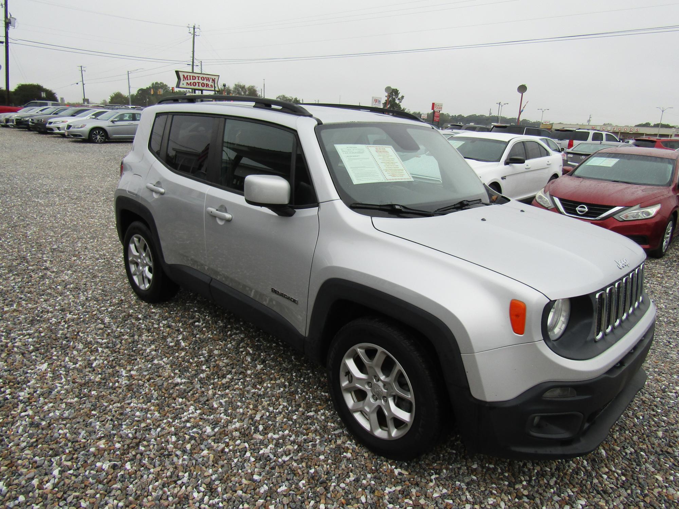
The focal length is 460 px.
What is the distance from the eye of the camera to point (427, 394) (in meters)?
2.17

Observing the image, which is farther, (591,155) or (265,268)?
(591,155)

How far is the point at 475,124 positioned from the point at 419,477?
74.3 ft

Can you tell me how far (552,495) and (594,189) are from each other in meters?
5.68

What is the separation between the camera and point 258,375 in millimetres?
3314

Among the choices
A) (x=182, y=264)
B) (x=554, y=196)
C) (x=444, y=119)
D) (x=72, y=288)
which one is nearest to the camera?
(x=182, y=264)

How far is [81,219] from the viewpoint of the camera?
7.86 metres

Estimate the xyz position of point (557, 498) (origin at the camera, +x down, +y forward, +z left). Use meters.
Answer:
(1.25, 2.33, -1.11)

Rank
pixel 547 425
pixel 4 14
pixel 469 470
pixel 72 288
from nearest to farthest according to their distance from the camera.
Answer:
pixel 547 425 → pixel 469 470 → pixel 72 288 → pixel 4 14

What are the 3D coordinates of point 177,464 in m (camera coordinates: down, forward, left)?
(1.13, 2.47, 0.88)

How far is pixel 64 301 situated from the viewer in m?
4.46

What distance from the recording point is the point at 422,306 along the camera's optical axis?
2.10 meters

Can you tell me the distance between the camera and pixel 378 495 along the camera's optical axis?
7.58 feet

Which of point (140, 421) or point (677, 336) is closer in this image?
point (140, 421)

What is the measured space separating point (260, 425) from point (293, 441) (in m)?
0.25

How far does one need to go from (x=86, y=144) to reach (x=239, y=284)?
67.4ft

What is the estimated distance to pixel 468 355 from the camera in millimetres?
1999

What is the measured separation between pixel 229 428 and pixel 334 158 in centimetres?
175

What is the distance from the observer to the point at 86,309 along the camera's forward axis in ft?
14.1

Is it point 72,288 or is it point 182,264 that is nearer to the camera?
point 182,264

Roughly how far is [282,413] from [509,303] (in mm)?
1650

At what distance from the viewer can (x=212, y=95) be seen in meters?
3.91

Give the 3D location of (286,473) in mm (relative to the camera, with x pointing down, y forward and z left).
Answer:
(1164, 2432, 281)
